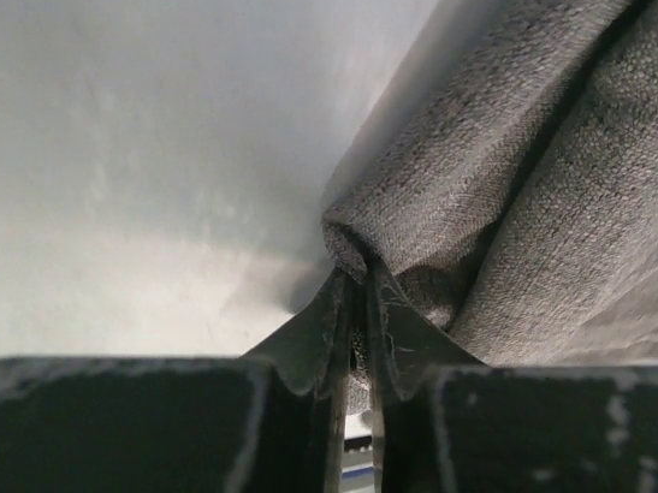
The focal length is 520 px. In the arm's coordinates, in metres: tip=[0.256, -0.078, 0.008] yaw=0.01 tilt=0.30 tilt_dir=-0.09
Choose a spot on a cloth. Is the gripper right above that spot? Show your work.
Cloth: pixel (626, 168)
Where the gripper would land: (359, 268)
Offset right in the picture ≈ 0.062 m
Offset up in the picture ≈ 0.037 m
Picture right, in the arm's axes = (cos(yaw), sin(yaw)) = (cos(0.01), sin(0.01)) = (1.000, 0.010)
Picture up, in the arm's axes = (-sin(yaw), cos(yaw)) = (-0.010, 1.000)
Move = offset right × picture right + offset up × picture up = 0.062 × (1.000, 0.010) + 0.037 × (-0.010, 1.000) = (0.062, 0.038) m
Goal = tip + move = (0.256, -0.078) + (0.062, 0.038) = (0.318, -0.040) m
Length of the move = √(0.062² + 0.038²) = 0.073 m
Lined up (within 0.02 m)? 0.073 ≥ 0.02, so no
